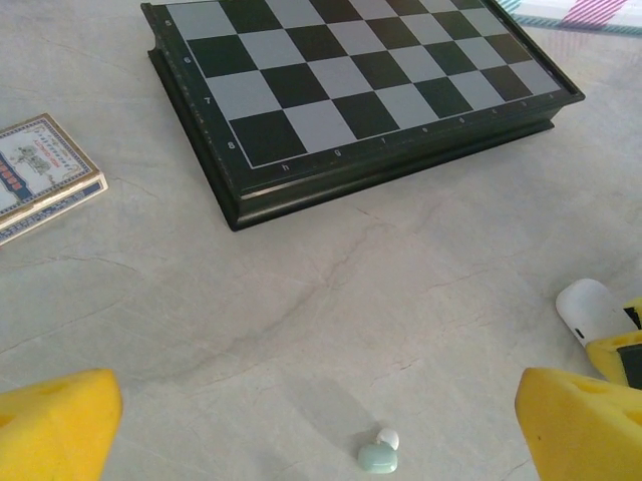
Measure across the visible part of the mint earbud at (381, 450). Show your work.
Physical size ≈ 2.1 cm
Endpoints: (359, 450), (397, 450)
Size in pixels = 397 − 359 = 38 px
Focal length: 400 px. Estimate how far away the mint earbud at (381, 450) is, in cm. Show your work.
Depth = focal length × physical size ÷ size in pixels = 400 × 2.1 ÷ 38 = 22.1 cm
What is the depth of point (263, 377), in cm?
22.7
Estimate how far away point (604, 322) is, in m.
0.291
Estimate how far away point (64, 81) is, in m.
0.289
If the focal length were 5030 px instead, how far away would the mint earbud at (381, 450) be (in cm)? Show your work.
Depth = focal length × physical size ÷ size in pixels = 5030 × 2.1 ÷ 38 = 278.0 cm
